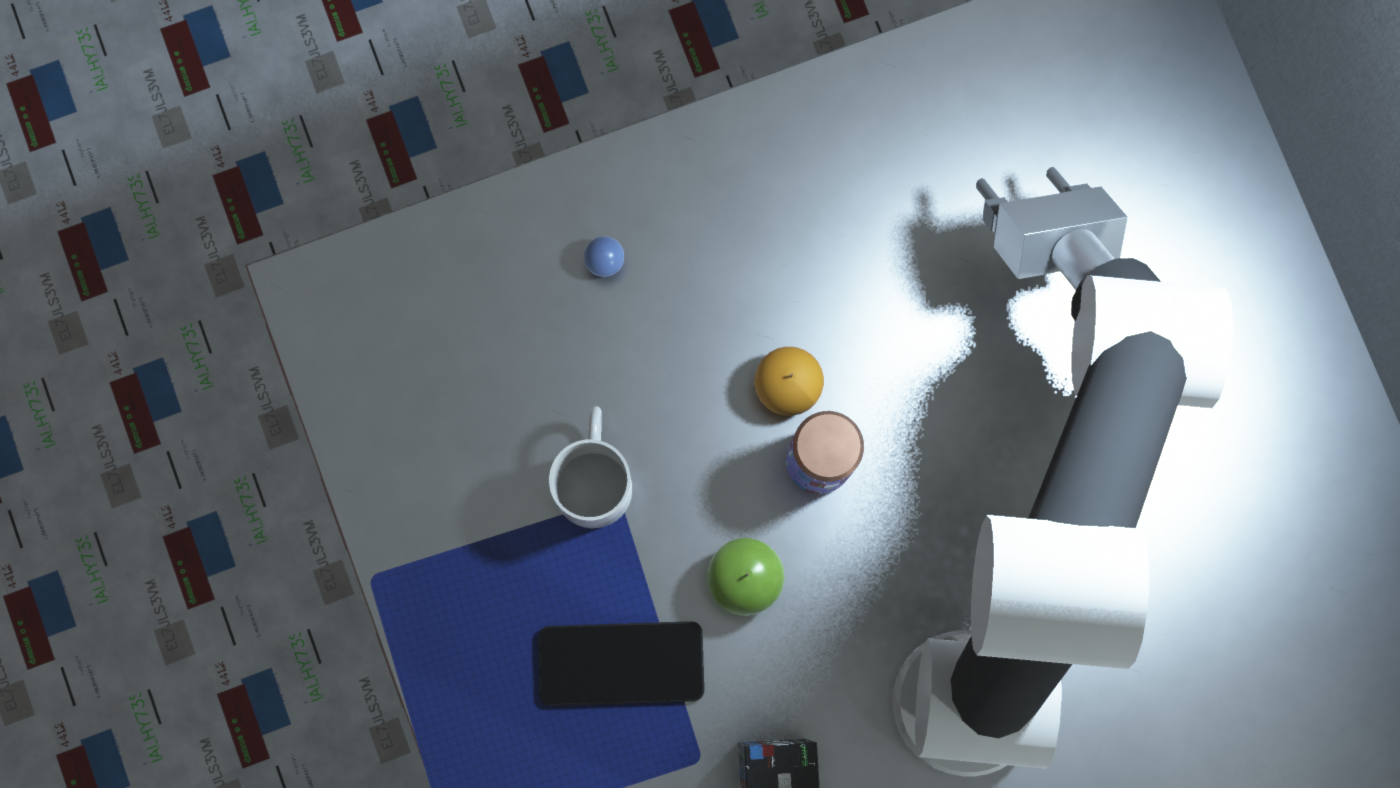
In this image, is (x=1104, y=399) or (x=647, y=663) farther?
(x=647, y=663)

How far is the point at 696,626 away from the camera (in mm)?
1970

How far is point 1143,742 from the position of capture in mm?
1969

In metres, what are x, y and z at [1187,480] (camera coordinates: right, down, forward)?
(0.477, 0.085, 2.006)

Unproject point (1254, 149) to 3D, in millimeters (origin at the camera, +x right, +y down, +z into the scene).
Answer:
(556, -245, 2056)

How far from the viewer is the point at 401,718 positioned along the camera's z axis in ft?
8.961

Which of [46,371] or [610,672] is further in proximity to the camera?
[46,371]

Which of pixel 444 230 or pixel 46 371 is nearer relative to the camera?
pixel 444 230

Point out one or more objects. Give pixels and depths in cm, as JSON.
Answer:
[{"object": "mug", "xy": [591, 479], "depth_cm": 199.3}, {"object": "ball", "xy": [604, 256], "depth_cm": 198.9}]

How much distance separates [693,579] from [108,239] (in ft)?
4.021

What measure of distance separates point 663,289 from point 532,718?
437mm

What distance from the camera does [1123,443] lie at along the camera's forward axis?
5.251 ft

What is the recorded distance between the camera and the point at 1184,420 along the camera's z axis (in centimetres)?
201.5

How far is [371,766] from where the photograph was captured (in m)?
2.722

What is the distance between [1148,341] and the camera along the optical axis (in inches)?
66.34

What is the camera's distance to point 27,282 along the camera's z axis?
280.9 cm

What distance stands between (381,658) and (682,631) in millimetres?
884

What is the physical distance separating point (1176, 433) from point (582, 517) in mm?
592
